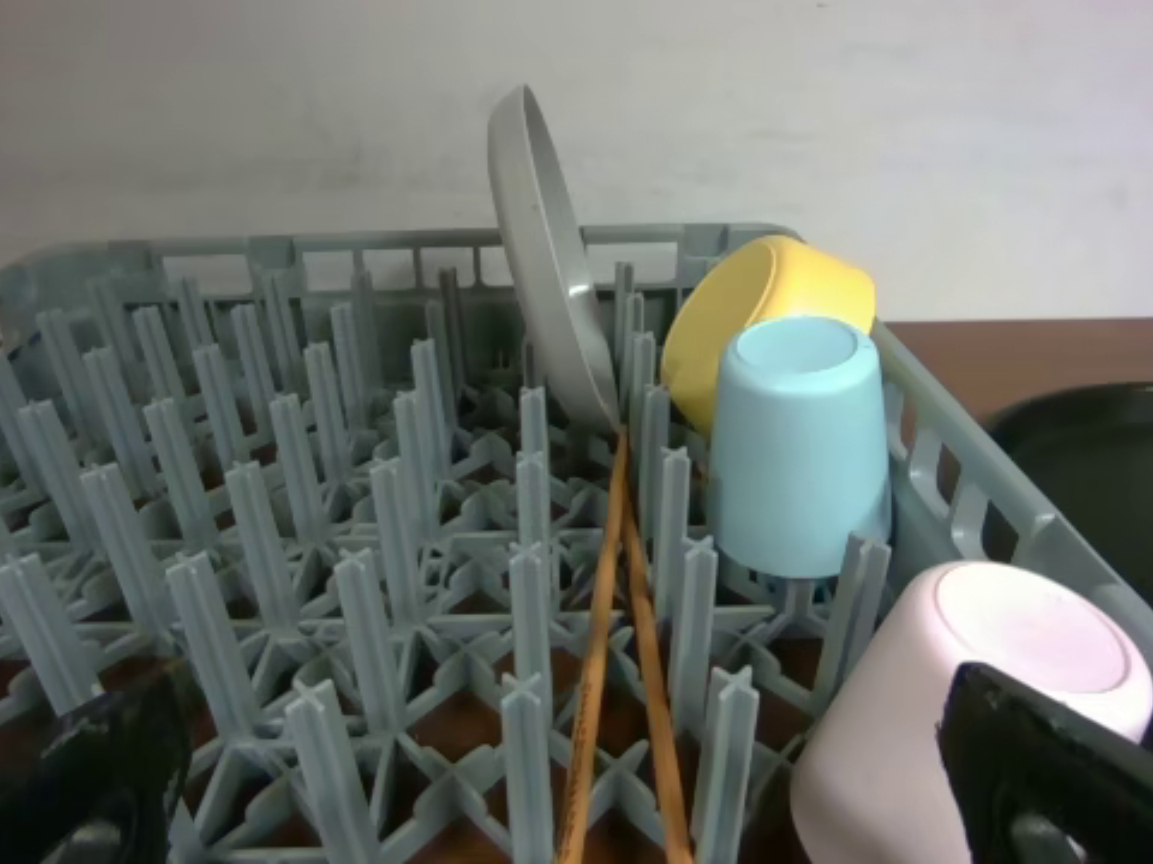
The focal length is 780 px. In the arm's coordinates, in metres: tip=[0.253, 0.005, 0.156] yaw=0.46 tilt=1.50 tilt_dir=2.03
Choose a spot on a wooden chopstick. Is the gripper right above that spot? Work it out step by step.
Wooden chopstick: at (594, 670)
Going straight down, the gripper lands: below the picture
Error right in the picture: about 0.007 m
Error up in the picture: about 0.132 m
Picture right, in the arm's axes = (cos(yaw), sin(yaw)) = (cos(0.46), sin(0.46)) = (0.896, 0.444)
Picture up, in the arm's axes = (-sin(yaw), cos(yaw)) = (-0.444, 0.896)
Move = error right * picture right + error up * picture up = 0.007 * (0.896, 0.444) + 0.132 * (-0.444, 0.896) = (-0.052, 0.121) m
Goal = tip + move = (0.253, 0.005) + (-0.052, 0.121) = (0.201, 0.126) m
Length of the move = sqrt((-0.052)^2 + 0.121^2) = 0.132 m
Lined up (within 0.02 m)? 0.132 >= 0.02, so no
